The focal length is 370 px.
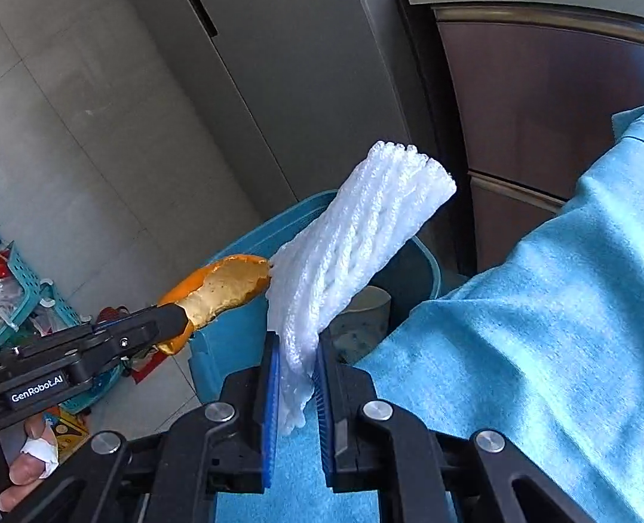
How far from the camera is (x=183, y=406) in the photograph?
43.10 inches

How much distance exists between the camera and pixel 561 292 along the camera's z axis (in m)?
0.14

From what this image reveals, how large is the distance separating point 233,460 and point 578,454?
125 millimetres

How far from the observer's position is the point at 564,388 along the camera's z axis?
0.12m

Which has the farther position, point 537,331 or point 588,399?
point 537,331

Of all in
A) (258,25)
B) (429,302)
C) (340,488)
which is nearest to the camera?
(340,488)

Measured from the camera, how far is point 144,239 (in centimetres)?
128.4

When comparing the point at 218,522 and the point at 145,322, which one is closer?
the point at 218,522

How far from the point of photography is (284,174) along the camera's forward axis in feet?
3.52

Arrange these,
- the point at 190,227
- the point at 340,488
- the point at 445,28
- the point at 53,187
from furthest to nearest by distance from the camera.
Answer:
1. the point at 190,227
2. the point at 53,187
3. the point at 445,28
4. the point at 340,488

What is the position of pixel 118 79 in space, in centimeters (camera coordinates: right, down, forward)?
(-68.0, -61.8, 99.4)

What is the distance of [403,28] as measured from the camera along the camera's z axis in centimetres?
49.3

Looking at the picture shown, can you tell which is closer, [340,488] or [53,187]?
[340,488]

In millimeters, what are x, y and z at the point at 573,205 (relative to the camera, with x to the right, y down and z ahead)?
(141, -30, 168)

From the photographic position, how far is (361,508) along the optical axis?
4.70 inches

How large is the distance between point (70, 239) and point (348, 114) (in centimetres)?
105.6

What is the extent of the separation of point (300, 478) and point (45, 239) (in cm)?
131.4

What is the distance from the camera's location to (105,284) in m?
1.24

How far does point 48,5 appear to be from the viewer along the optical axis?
716mm

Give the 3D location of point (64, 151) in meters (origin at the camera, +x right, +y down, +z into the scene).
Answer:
(-0.856, -0.366, 0.967)

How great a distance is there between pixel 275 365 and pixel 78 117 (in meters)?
1.27

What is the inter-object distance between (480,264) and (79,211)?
1.27 meters

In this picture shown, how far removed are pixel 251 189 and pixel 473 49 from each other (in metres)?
1.06
